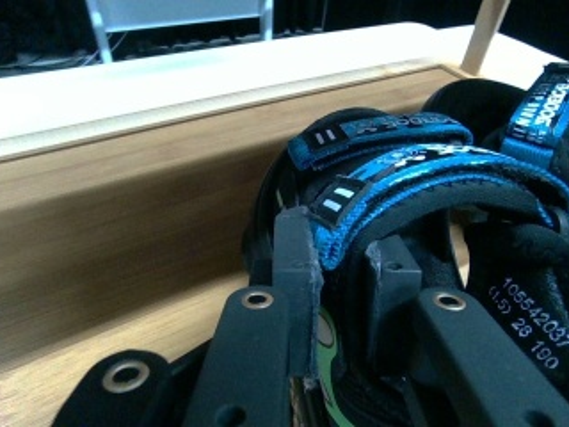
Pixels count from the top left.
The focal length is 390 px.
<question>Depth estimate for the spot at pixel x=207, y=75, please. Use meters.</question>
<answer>Roughly 0.349 m from the viewpoint.</answer>
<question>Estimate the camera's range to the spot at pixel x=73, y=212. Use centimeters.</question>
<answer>Looks like 20.3 cm.</answer>
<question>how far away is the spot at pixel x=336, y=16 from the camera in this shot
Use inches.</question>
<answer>I'd say 69.4 in.</answer>
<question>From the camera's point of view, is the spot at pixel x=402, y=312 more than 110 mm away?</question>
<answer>no</answer>
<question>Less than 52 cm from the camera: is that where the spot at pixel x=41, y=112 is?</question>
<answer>yes</answer>
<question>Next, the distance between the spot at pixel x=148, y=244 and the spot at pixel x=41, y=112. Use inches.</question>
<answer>Roughly 6.8 in.</answer>
